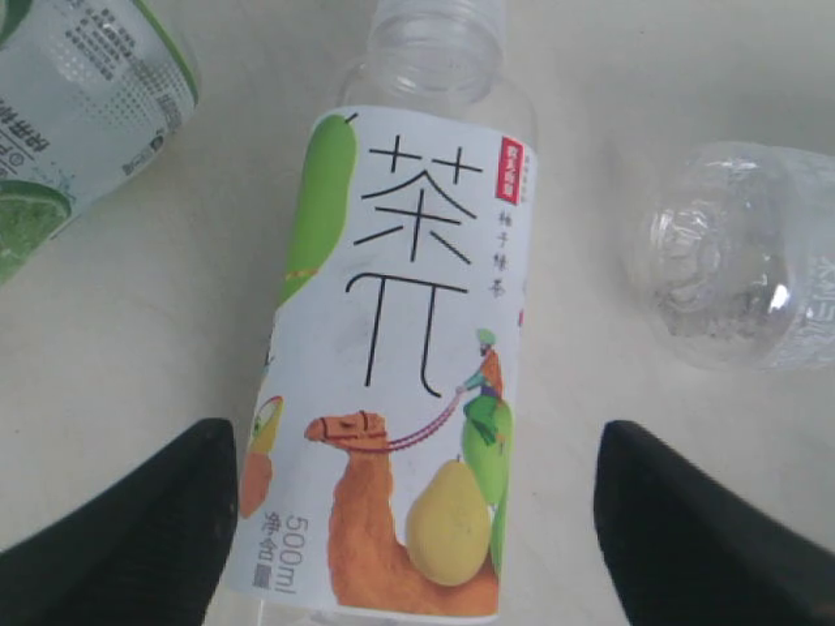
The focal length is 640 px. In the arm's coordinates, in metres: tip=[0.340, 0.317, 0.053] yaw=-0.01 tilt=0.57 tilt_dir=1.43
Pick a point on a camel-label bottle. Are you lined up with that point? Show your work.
Camel-label bottle: at (406, 378)
Spot straight below the gripper: (416, 463)
Offset right in the picture: about -0.002 m
Offset up in the picture: about 0.017 m
Picture right, in the arm's axes = (cos(yaw), sin(yaw)) = (cos(-0.01), sin(-0.01)) = (1.000, -0.010)
Picture up, in the arm's axes = (-sin(yaw), cos(yaw)) = (0.010, 1.000)
Move = offset right * picture right + offset up * picture up = -0.002 * (1.000, -0.010) + 0.017 * (0.010, 1.000) = (-0.002, 0.017) m
New position = tip + move = (0.340, 0.317) + (-0.002, 0.017) = (0.338, 0.334) m
Length of the move = sqrt((-0.002)^2 + 0.017^2) = 0.017 m
Lined up (within 0.02 m)? 0.017 < 0.02, so yes
